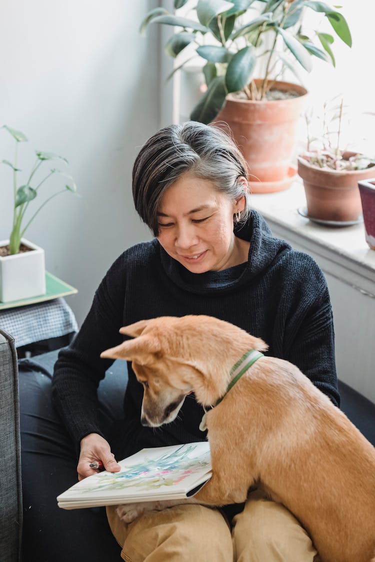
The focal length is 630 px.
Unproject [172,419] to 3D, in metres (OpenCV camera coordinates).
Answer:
(-0.03, 0.27, 1.24)

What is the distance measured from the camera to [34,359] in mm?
1998

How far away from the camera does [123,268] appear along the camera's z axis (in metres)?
1.63

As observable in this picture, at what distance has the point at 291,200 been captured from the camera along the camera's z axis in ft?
8.11

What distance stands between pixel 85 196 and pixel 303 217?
99 cm

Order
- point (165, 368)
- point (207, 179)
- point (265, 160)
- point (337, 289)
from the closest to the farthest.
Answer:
1. point (165, 368)
2. point (207, 179)
3. point (337, 289)
4. point (265, 160)

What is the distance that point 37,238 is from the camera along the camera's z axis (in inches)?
106

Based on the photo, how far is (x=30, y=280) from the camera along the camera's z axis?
2.22 m

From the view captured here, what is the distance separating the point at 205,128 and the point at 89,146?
130 cm

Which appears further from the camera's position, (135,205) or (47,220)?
(47,220)

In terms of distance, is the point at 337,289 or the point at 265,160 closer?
the point at 337,289

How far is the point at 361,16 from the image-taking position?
232cm

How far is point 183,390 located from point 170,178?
0.47 metres

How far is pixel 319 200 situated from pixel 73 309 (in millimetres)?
1291

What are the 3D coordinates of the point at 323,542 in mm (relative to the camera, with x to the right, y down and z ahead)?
(255, 490, 1179)

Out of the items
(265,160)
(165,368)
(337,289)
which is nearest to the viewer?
(165,368)

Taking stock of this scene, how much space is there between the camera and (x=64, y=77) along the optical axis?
2.52 meters

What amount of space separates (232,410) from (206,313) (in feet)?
1.32

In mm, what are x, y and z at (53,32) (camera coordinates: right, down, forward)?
(-517, -959, 2430)

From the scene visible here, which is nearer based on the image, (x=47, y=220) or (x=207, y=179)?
(x=207, y=179)

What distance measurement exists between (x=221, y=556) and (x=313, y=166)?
55.0 inches

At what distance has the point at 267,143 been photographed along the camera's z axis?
95.2 inches

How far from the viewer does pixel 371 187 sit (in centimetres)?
190
